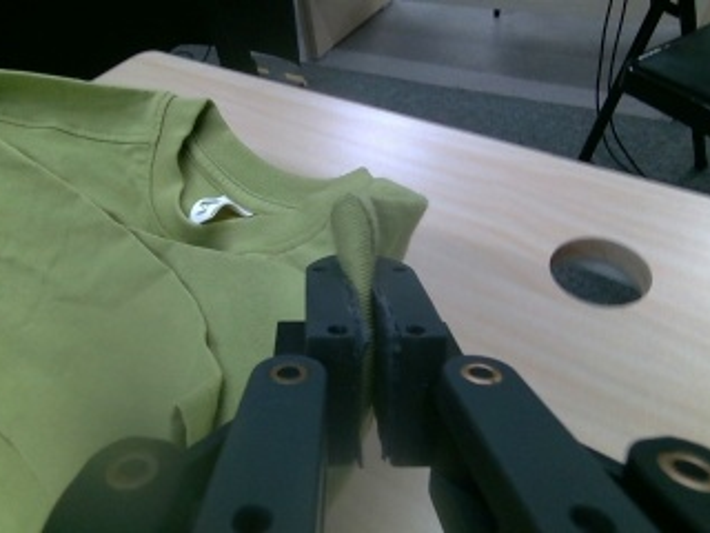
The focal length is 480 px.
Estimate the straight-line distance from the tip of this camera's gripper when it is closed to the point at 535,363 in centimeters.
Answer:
16.5

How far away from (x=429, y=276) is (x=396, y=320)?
20.7 centimetres

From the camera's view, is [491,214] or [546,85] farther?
[546,85]

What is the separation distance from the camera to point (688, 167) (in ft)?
3.932

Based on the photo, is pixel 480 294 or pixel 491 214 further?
pixel 491 214

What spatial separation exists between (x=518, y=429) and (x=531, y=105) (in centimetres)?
155.7

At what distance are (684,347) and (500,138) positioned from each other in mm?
1215

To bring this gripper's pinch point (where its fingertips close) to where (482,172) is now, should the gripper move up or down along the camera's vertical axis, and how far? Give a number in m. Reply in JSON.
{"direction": "up", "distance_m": 0.072}

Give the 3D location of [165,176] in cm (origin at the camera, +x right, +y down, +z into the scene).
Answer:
(-10.2, -4.8, 25.1)

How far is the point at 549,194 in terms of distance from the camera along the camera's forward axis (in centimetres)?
32.0

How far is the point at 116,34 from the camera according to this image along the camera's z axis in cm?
142.3

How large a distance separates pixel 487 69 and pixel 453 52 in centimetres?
17.4

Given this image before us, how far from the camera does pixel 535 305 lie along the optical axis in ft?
0.876

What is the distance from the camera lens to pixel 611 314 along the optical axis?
0.258 meters

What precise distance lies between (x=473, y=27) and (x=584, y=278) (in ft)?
5.974

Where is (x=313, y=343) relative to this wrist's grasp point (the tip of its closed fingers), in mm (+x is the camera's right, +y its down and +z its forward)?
(-6, 6, -34)

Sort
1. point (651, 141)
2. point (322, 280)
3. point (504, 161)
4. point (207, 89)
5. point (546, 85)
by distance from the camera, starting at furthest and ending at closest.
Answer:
point (546, 85) → point (651, 141) → point (207, 89) → point (504, 161) → point (322, 280)

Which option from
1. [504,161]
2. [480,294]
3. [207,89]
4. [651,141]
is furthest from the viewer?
[651,141]

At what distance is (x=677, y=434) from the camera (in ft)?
0.711

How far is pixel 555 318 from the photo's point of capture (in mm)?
260

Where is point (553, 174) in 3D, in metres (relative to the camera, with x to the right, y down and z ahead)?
(0.131, -0.061, 0.332)

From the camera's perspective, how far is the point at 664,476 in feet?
0.185

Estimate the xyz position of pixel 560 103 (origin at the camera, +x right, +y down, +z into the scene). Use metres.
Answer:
(0.587, -0.470, 1.440)

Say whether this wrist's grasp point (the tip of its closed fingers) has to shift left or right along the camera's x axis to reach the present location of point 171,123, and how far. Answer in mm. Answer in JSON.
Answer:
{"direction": "left", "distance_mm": 99}

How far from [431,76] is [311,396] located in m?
1.727

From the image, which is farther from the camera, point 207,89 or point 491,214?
point 207,89

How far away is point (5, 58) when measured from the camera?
1175mm
